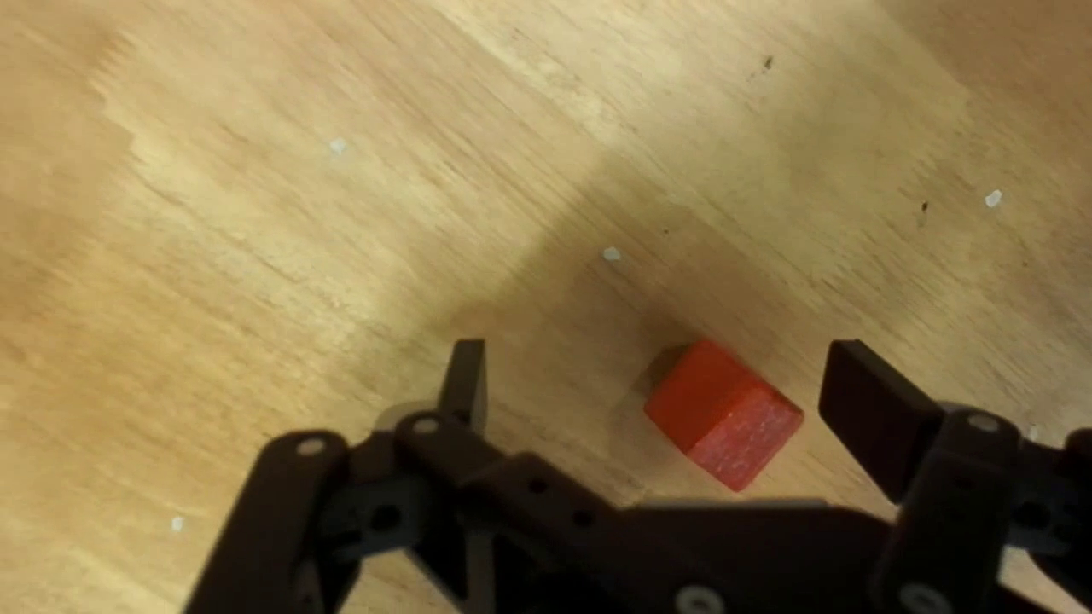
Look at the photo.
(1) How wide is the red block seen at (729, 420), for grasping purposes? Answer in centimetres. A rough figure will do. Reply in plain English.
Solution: To fit around the red block seen at (729, 420), the fingers should spread 3 centimetres.
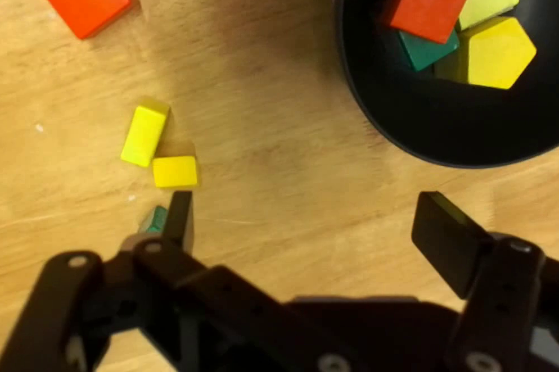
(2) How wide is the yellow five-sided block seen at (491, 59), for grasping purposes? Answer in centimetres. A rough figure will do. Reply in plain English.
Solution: To fit around the yellow five-sided block seen at (491, 59), the fingers should spread 4 centimetres.
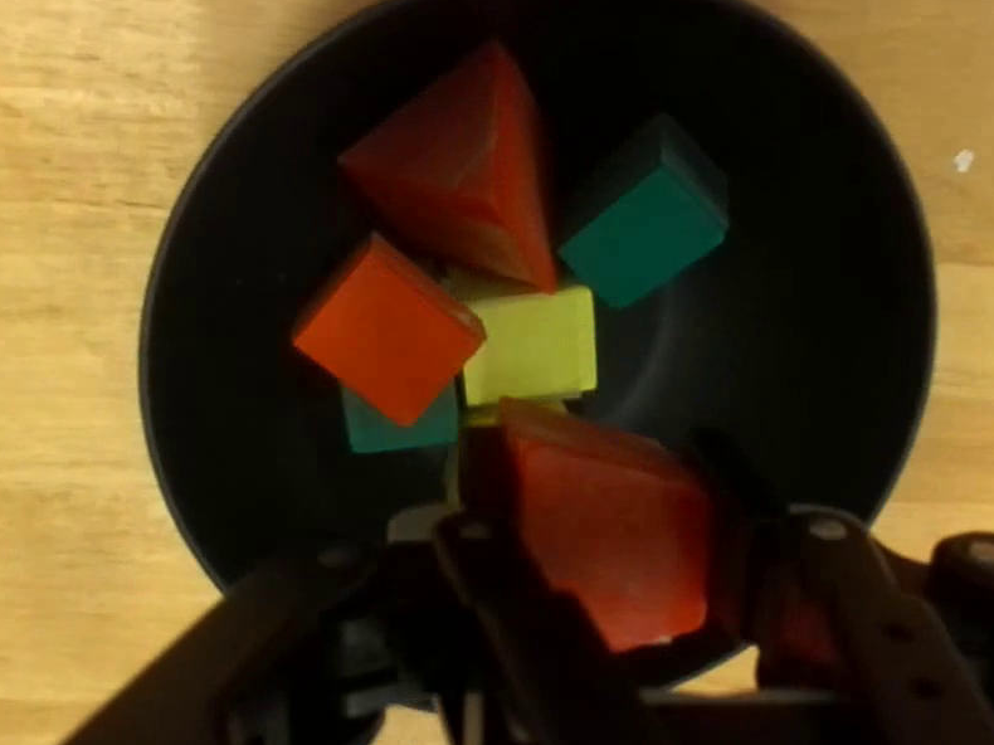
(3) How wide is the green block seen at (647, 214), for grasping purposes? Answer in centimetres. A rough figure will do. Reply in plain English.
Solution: To fit around the green block seen at (647, 214), the fingers should spread 4 centimetres.
